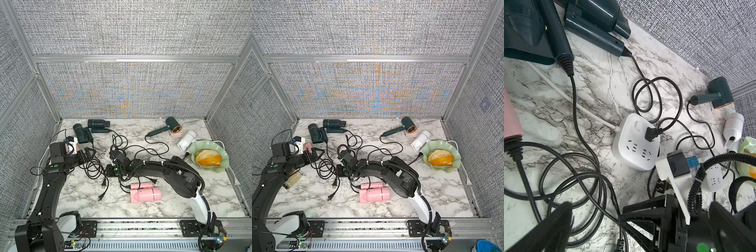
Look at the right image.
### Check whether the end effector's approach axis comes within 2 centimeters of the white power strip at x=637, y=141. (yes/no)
no

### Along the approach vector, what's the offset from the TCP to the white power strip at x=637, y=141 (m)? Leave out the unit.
0.177

